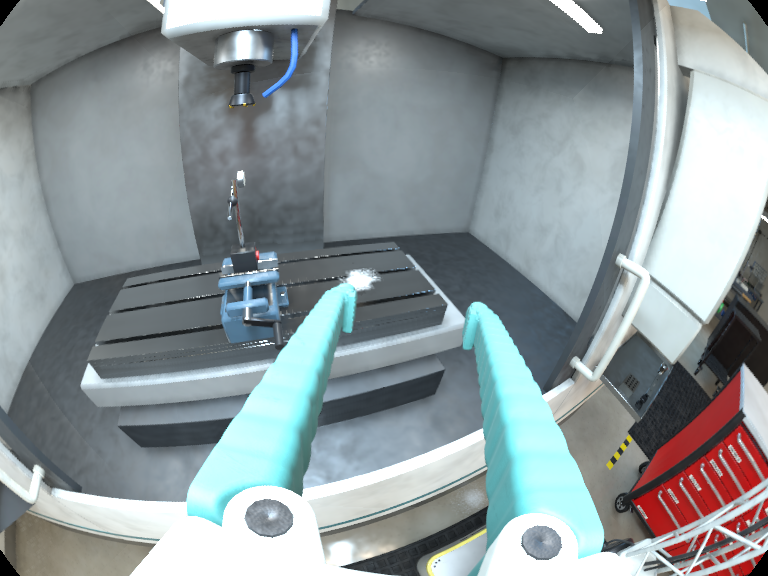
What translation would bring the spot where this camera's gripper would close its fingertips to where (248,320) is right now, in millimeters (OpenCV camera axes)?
(-287, 32, 189)

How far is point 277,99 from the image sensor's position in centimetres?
84.9

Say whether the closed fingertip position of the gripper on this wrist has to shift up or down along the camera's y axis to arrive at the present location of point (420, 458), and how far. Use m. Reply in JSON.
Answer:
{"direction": "down", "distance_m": 0.316}

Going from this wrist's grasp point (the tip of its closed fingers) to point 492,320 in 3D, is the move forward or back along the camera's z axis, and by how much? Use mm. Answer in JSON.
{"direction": "back", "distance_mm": 54}

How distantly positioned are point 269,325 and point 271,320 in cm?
1.2

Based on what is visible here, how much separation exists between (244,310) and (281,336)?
96 mm

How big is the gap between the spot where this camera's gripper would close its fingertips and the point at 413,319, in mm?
439

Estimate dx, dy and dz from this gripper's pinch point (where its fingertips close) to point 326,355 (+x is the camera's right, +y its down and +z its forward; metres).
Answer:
(-0.058, 0.005, -0.161)

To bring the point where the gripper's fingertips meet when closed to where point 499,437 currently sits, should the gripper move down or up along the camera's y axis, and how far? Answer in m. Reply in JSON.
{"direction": "down", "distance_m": 0.029}

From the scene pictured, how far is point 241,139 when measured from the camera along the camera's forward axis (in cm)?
88.6

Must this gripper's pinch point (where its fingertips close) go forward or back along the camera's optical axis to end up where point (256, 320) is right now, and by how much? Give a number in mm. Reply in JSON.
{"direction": "forward", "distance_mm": 197}

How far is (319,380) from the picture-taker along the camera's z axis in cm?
11.8

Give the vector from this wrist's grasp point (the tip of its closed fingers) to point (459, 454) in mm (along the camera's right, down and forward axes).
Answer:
(138, 337, 226)

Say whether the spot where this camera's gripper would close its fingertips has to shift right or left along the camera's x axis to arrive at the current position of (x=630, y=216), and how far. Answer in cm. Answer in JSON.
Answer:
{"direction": "right", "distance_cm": 50.4}

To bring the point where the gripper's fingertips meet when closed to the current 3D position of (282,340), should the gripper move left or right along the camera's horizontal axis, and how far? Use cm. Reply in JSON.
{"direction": "left", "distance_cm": 21.5}

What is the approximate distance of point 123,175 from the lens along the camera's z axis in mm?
938

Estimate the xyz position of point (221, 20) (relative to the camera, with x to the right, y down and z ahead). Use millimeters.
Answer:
(-335, -552, 314)

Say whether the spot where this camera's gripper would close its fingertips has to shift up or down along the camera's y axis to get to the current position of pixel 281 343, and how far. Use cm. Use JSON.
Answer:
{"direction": "down", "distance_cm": 7.1}

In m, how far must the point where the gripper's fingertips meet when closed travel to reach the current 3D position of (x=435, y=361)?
0.57
